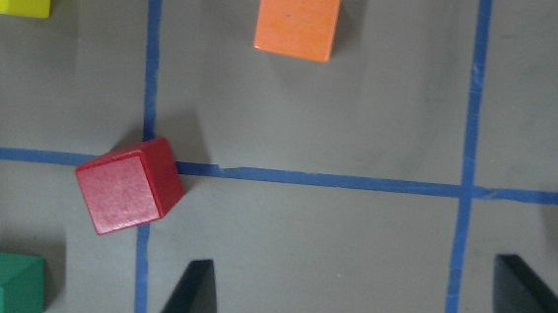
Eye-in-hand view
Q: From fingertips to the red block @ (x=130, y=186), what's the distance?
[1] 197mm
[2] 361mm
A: 1
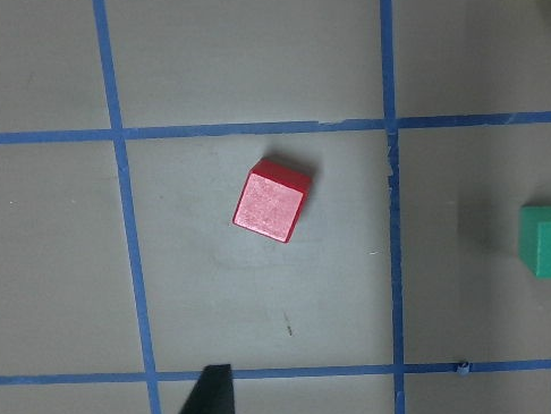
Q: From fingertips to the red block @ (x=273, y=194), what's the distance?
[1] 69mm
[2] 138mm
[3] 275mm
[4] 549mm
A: 3
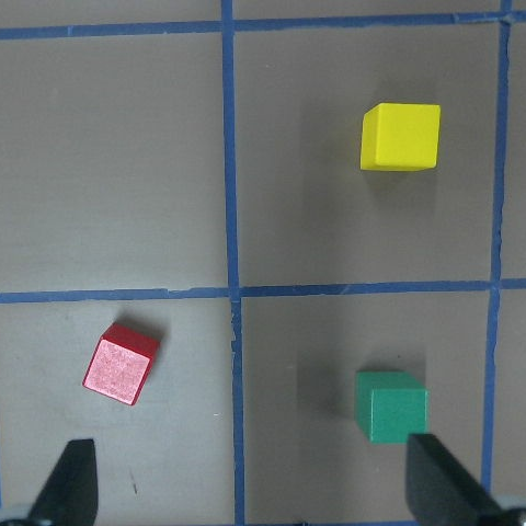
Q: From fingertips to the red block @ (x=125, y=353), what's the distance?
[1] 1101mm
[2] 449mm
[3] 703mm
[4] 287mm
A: 4
